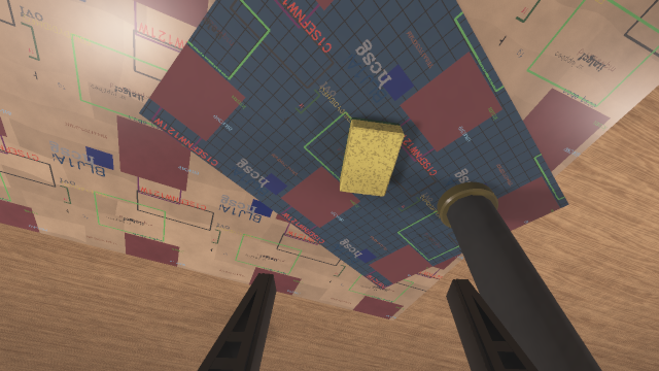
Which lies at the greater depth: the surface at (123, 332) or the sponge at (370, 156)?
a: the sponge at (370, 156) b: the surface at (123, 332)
b: the surface at (123, 332)
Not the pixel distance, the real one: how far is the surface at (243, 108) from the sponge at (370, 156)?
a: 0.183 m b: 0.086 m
a: 0.183 m
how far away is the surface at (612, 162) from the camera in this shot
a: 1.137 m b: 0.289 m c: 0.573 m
a: 1.137 m
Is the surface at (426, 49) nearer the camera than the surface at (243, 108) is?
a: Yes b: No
a: Yes
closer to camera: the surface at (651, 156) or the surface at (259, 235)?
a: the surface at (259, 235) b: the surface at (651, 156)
a: the surface at (259, 235)
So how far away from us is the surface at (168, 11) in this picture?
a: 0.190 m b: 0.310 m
b: 0.310 m
